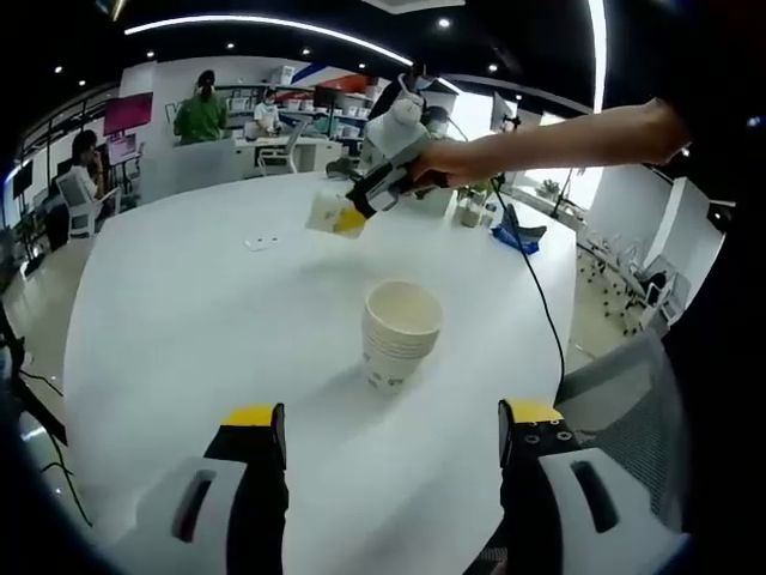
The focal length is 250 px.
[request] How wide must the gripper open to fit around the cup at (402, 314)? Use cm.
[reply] The cup at (402, 314): about 6.4 cm.
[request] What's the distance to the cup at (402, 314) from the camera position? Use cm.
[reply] Looks like 25.7 cm.
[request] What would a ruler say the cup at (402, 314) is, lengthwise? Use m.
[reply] My estimate is 0.115 m.
